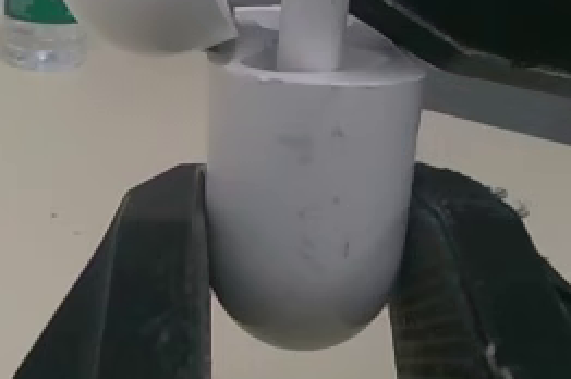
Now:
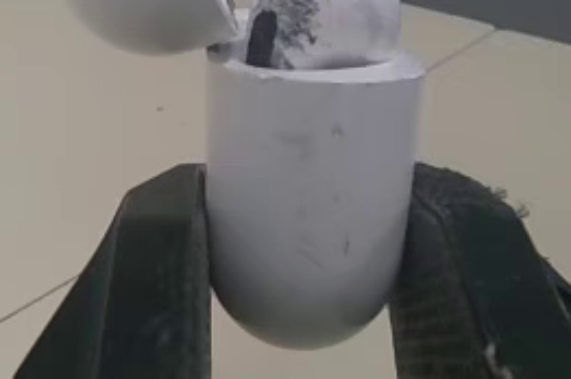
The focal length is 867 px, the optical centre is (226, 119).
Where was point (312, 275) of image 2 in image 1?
moved
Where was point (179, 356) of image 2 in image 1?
on the gripper
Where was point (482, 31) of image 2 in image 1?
hidden
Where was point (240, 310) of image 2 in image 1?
on the gripper
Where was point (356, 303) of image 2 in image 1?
on the gripper
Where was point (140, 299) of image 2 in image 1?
on the gripper
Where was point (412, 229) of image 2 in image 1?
on the gripper
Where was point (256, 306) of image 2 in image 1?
on the gripper
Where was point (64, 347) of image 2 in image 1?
on the gripper
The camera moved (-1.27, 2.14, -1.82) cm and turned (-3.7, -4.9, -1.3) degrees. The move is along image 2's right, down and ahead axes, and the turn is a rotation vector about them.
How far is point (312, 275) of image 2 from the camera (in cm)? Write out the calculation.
In image 1: it moved, so can't triangulate
Estimated depth ≈ 7.9 cm
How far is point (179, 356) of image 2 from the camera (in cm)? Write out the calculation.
In image 1: it moves with the camera, so can't triangulate
Estimated depth ≈ 6.4 cm
